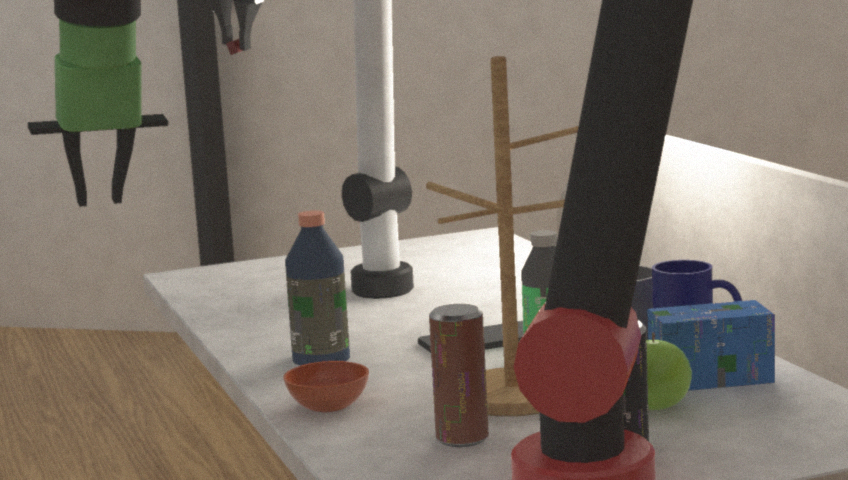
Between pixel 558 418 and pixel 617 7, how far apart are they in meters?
0.356

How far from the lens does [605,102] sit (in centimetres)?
130.9

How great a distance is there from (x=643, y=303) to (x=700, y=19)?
264.0 cm

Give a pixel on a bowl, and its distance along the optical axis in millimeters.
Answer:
(331,376), 1718 millimeters

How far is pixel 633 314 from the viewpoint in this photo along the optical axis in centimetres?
142.5

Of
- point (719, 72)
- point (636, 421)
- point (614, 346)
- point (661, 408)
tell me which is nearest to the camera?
point (614, 346)

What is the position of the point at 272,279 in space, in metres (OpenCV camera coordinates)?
(-0.218, 0.057, 2.257)

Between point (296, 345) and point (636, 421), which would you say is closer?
point (636, 421)

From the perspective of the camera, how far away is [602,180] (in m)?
1.322

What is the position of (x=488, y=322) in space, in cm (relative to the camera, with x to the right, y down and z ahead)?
(8.1, 10.4, 197.3)

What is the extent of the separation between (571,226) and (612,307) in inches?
3.11

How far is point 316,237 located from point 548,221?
282.3 centimetres

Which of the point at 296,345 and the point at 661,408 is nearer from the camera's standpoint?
the point at 661,408

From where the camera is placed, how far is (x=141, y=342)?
4.936m

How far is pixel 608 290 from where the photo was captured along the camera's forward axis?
1.346 metres

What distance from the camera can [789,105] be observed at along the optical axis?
431.6 centimetres

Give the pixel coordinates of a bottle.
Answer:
(316, 294)

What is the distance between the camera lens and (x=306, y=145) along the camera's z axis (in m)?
4.757

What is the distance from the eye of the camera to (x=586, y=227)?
4.382 feet
